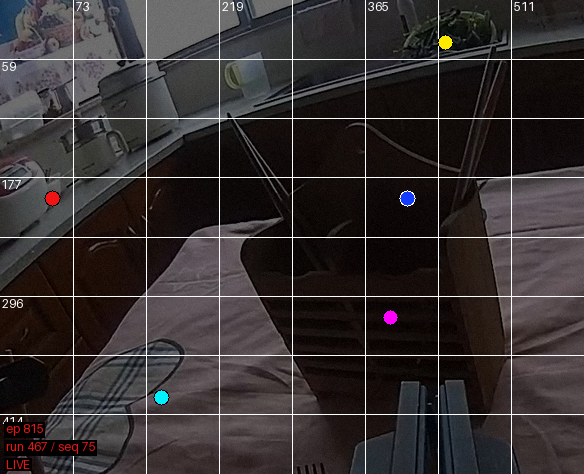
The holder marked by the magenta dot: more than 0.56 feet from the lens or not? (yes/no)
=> Yes.
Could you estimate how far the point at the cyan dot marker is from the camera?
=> 1.5 feet.
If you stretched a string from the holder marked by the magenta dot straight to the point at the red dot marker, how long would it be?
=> 4.9 feet.
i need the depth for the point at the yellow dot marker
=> 4.6 feet.
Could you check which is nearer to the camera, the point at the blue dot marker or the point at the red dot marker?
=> The point at the blue dot marker.
